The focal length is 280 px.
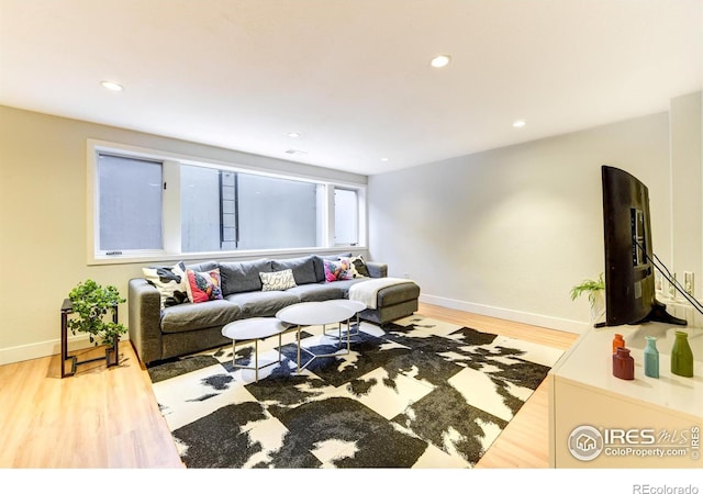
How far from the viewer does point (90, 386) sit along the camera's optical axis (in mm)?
2199

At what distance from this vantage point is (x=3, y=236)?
2541 millimetres

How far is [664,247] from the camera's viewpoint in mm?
2773

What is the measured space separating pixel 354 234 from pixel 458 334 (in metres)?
3.18

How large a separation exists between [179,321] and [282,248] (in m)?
2.22

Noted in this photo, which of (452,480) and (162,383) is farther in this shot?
(162,383)

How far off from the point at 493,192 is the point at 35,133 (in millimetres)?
5208

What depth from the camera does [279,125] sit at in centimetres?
301

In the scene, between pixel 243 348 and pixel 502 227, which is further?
pixel 502 227

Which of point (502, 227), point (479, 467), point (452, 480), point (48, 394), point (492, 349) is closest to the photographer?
point (452, 480)

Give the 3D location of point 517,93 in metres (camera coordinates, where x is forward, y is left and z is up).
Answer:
(2.35, -1.40, 1.29)

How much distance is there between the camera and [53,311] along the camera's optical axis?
2.77 m

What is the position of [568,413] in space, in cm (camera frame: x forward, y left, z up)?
(98, -76, -58)

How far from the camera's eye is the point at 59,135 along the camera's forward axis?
276cm

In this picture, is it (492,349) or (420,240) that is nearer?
(492,349)

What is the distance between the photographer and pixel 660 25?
5.15ft

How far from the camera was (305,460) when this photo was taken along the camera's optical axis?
1.45m

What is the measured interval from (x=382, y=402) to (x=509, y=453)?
2.56 ft

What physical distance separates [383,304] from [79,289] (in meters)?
3.05

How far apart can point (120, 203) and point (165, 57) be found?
2186 mm

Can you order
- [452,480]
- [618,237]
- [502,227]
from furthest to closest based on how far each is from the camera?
[502,227] > [618,237] > [452,480]

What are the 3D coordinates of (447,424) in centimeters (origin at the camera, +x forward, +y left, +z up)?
(174, -60, -111)

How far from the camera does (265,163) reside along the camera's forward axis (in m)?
4.28
